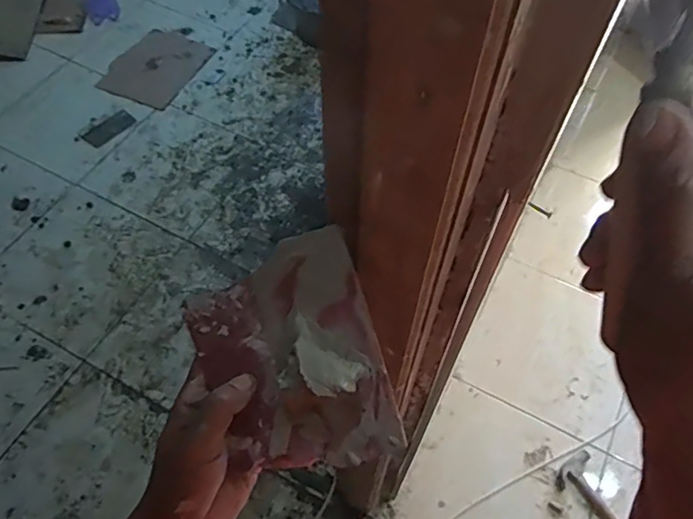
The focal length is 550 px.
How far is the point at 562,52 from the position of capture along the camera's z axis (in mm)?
286

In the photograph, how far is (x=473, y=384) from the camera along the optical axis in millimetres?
1640

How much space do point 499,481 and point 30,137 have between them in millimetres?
1901

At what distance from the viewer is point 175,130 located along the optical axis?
2.049 metres

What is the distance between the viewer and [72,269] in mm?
1728

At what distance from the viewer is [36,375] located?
61.13 inches

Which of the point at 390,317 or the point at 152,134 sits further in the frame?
the point at 152,134

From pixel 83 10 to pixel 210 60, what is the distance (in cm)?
59.0

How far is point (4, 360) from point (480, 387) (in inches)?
53.23

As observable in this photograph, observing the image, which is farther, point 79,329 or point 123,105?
point 123,105

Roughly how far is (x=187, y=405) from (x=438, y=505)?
47.34 inches

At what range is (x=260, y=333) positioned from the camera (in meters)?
0.420

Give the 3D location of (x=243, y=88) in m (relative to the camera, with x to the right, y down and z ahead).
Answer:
(-0.396, -0.664, 2.160)

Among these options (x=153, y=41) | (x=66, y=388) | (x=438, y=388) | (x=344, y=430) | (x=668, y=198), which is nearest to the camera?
(x=668, y=198)

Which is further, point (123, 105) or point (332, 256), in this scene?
point (123, 105)

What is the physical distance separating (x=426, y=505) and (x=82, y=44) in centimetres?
209.9

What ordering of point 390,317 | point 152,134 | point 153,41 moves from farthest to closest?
point 153,41 → point 152,134 → point 390,317

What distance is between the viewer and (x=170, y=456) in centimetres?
39.0

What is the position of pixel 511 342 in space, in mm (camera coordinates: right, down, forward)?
(490, 246, 1622)

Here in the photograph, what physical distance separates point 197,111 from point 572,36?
1.996m

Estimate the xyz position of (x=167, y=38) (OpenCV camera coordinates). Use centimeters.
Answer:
(-71.5, -88.9, 224.9)

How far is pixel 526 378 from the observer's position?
158.0cm

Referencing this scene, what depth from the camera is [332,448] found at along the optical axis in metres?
0.391
